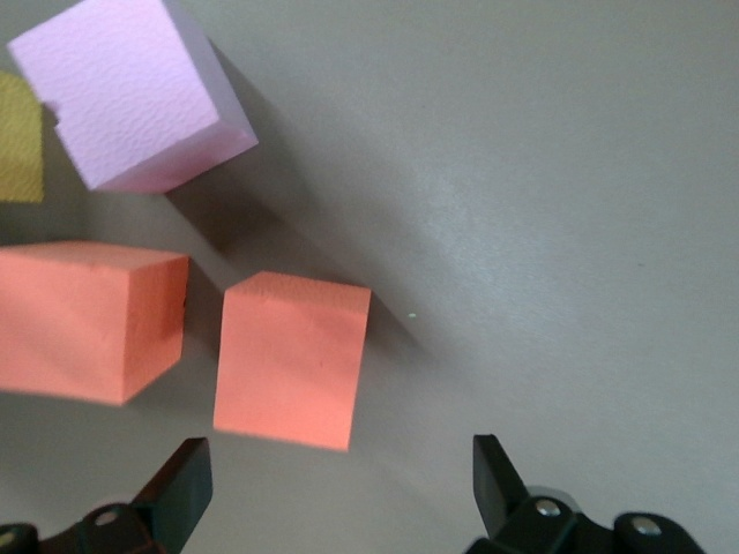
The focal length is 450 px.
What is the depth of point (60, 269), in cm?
18.3
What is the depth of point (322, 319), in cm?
18.6
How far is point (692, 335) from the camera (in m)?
0.24
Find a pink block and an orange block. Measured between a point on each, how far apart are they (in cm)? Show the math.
Pink block: pixel (129, 75), depth ≈ 16.8 cm
Orange block: pixel (293, 329), depth ≈ 18.7 cm
Offset in the image plane ≈ 11.5 cm
Depth offset = 18.7 − 16.8 = 1.9 cm
Distance = √(offset in the image plane² + depth offset²) = √(11.5² + 1.9²) = 11.7 cm
